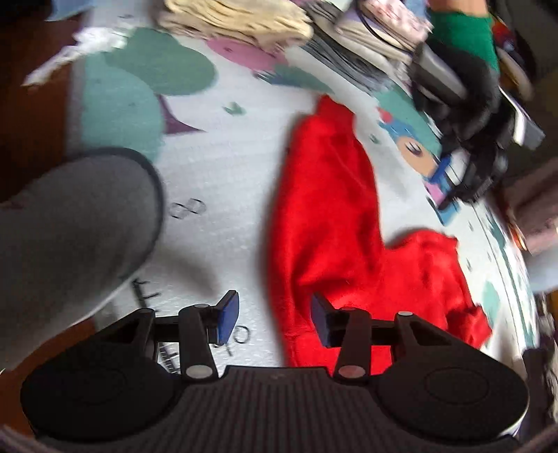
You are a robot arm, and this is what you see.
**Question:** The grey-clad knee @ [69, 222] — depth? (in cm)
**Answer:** 11.5 cm

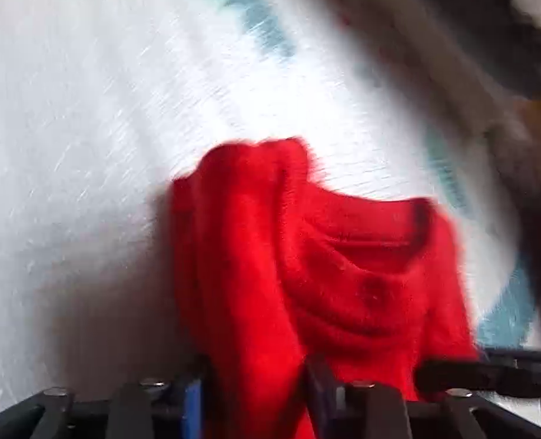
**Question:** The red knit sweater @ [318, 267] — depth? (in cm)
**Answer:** 15.8 cm

